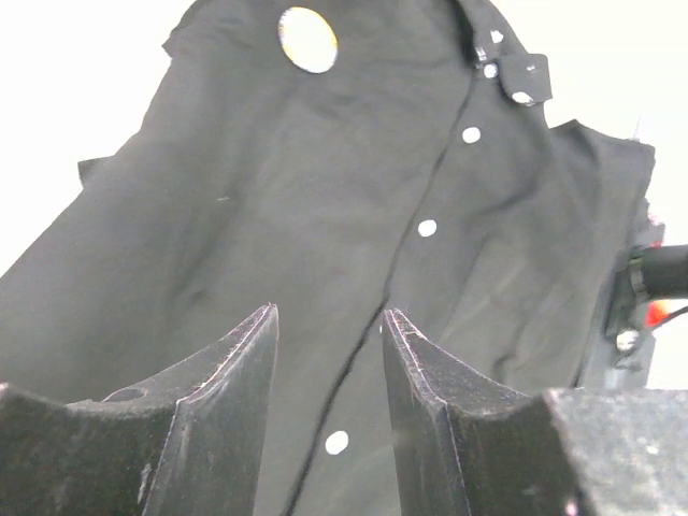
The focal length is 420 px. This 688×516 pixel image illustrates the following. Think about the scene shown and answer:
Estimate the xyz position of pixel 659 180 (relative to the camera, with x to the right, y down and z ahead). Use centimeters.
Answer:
(42.2, -11.2, 56.2)

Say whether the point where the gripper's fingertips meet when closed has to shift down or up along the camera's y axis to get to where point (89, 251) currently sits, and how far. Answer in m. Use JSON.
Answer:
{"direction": "up", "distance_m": 0.025}

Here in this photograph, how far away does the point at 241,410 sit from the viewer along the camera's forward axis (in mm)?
93

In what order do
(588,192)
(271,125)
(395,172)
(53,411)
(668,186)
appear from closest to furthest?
(53,411) → (271,125) → (395,172) → (588,192) → (668,186)

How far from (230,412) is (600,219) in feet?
1.465

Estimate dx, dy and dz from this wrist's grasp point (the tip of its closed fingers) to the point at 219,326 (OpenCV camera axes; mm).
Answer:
(-68, 18, 96)

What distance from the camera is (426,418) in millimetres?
63

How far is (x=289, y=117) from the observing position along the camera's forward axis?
280mm

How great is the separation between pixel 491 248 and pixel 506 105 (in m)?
0.137

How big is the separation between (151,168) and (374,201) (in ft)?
0.499

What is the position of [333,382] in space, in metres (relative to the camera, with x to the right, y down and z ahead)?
(-0.009, 0.080, 0.284)

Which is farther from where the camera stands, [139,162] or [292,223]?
[292,223]

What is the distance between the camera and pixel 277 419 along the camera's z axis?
0.259 meters

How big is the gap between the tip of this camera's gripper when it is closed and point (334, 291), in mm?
139

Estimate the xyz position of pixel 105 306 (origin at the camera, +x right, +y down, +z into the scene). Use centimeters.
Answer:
(-11.7, 2.1, 20.3)

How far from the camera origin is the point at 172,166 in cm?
23.0

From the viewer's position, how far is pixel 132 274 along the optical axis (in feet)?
0.695

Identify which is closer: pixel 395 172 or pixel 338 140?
pixel 338 140

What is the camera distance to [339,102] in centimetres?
30.1

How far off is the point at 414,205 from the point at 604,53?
0.384 metres

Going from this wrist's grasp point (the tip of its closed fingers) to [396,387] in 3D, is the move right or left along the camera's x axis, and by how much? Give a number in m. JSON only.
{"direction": "right", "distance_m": 0.018}

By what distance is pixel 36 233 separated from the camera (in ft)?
0.670

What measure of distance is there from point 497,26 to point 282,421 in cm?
38.6

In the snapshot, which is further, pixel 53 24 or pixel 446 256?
pixel 446 256

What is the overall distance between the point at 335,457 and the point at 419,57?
0.314 metres

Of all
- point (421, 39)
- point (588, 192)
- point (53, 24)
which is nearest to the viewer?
point (53, 24)

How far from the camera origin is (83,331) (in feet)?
0.647
